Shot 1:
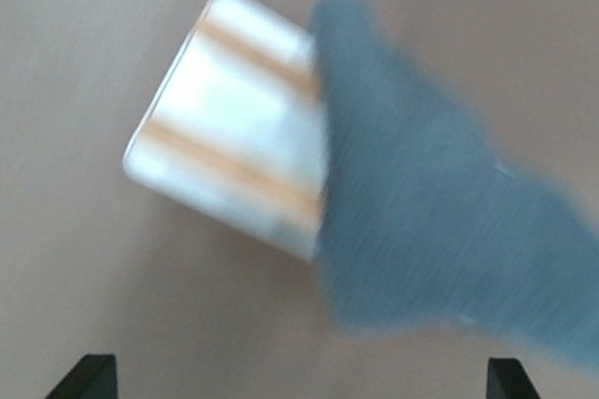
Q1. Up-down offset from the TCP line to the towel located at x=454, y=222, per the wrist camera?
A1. 0.8 cm up

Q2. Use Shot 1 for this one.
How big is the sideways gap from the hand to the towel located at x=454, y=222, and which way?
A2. 6.2 cm right

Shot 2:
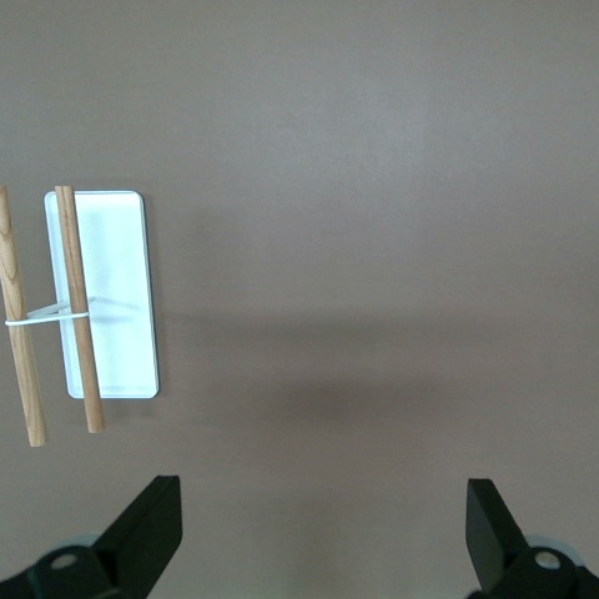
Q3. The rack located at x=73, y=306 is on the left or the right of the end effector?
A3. left

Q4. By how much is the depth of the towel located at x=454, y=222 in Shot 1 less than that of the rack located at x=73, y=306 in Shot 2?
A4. 16.4 cm

